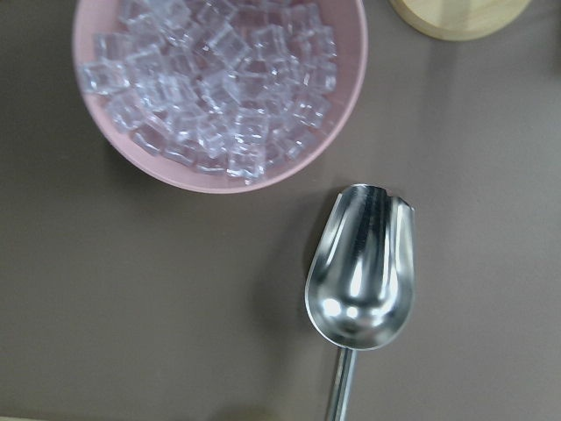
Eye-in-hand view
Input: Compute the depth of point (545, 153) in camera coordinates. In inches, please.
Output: ~15.7 inches
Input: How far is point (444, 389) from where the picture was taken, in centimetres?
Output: ~42.8 centimetres
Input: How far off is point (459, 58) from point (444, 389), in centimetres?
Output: ~33.8 centimetres
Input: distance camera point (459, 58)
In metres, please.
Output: ~0.387 metres
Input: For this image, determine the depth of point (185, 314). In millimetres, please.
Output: ~399 millimetres
